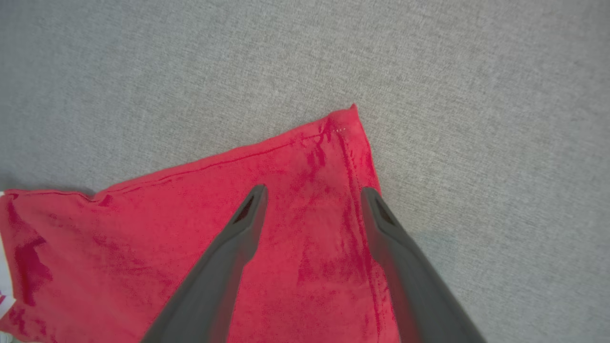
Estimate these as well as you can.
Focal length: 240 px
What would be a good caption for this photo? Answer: A gripper poised over a red cloth on a grey surface.
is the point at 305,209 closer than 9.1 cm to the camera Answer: No.
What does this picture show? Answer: A red piece of cloth lies on a grey, fabric-like surface, with two dark gripper fingers reaching in from the bottom edge.
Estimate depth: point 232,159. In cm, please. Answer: 15.5 cm, roughly.
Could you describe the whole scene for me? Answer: A bright red cloth with hemmed edges is spread over a plain grey surface, filling much of the lower left and centre. One of its corners points up near the middle of the view, and the cloth has a few soft wrinkles. Two dark, blurry gripper fingers extend over it from below, and a bit of something white shows at the left edge.
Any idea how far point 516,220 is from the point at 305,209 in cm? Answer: Somewhere around 13.4 cm.
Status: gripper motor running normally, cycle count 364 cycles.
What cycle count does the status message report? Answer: The reported cycle count is 364 cycles.
